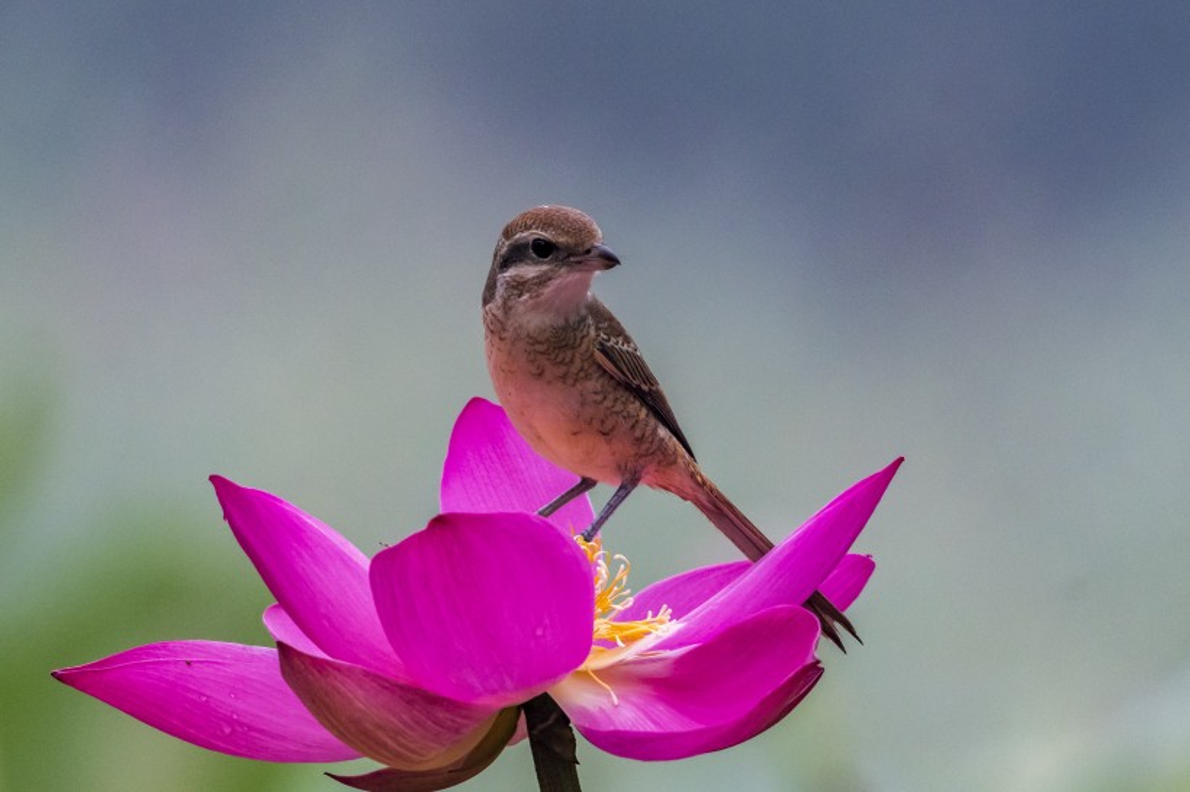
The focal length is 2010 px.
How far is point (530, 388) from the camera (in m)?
0.690
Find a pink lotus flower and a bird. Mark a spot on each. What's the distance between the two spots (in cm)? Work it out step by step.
Pink lotus flower: at (489, 631), depth ≈ 51.1 cm
Bird: at (592, 380), depth ≈ 71.9 cm
Gap in the image plane ≈ 7.1 cm
Depth gap = 71.9 − 51.1 = 20.8 cm
Total distance = √(gap in the image plane² + depth gap²) = √(7.1² + 20.8²) = 22.0 cm
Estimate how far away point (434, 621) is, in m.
0.510
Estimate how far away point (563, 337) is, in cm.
71.5
